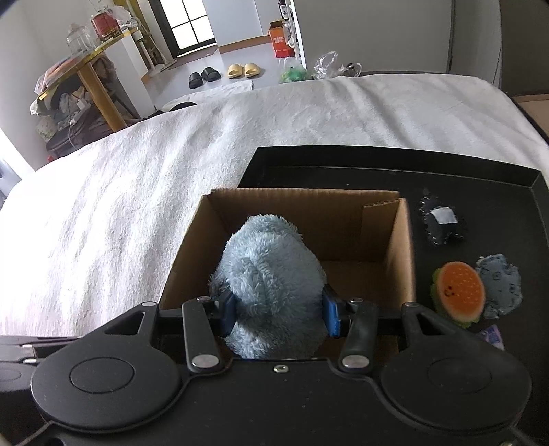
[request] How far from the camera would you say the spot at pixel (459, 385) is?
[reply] Close to 4.0 centimetres.
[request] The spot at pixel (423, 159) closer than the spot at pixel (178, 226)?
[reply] yep
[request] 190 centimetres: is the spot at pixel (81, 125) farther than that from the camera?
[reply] nope
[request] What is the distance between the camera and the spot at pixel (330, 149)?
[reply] Roughly 30.4 centimetres from the viewpoint.
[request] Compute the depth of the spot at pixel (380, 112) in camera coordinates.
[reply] Somewhere near 38.2 centimetres.
